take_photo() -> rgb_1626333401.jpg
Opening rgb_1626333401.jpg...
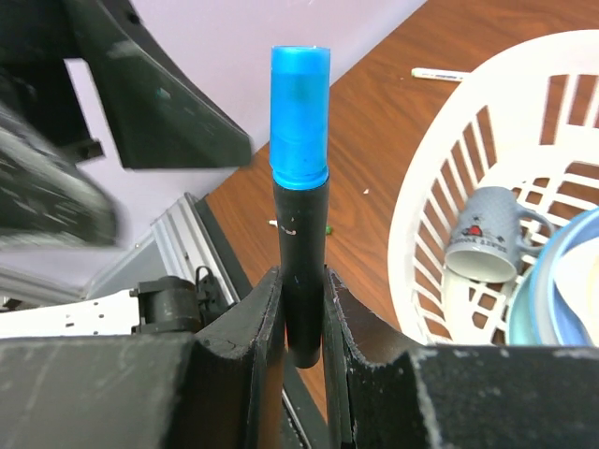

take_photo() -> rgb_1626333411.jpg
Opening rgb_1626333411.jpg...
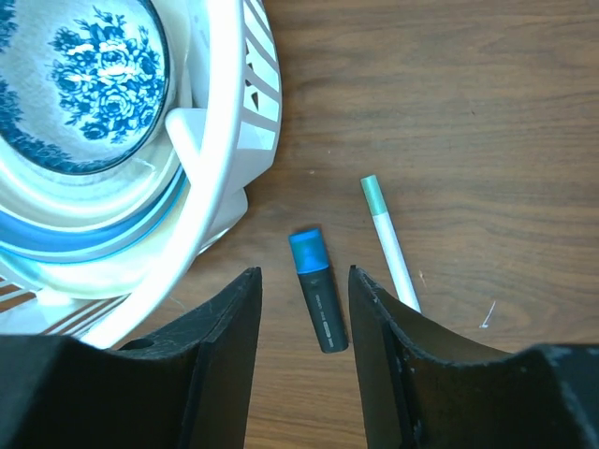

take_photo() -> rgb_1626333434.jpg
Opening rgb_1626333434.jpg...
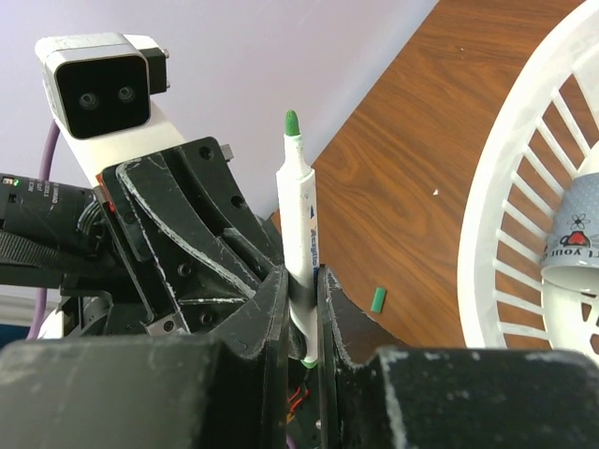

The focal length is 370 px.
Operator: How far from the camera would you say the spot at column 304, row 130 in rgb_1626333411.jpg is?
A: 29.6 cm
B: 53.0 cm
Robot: A
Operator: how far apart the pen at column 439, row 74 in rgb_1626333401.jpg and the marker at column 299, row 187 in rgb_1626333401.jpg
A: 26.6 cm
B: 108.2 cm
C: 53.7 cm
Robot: C
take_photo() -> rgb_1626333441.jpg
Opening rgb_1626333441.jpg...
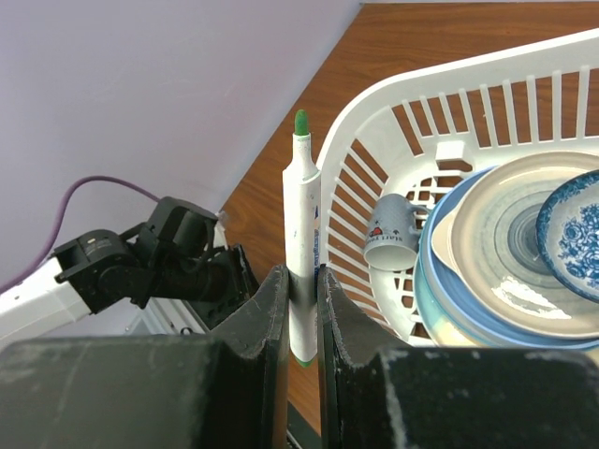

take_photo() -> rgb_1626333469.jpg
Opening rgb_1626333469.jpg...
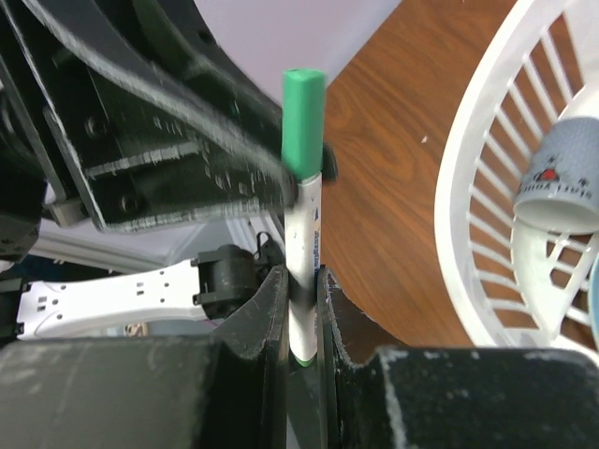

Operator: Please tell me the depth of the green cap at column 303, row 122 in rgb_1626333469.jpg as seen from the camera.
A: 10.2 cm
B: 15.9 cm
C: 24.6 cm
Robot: A
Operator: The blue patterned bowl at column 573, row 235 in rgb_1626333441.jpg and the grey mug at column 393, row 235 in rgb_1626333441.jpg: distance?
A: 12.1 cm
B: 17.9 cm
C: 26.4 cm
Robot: B
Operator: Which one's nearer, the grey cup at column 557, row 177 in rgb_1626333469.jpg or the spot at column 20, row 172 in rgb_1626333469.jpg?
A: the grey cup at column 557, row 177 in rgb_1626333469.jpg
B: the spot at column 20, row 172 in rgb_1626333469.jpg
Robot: B
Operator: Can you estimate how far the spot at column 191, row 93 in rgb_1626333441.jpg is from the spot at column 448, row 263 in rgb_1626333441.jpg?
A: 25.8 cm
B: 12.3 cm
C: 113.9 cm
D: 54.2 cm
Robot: D
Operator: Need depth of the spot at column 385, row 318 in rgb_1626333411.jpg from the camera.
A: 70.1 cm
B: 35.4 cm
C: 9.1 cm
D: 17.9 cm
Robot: C
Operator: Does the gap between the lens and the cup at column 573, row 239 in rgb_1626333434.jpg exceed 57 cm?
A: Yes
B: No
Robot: B
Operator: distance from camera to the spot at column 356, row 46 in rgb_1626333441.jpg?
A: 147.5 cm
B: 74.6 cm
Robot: B
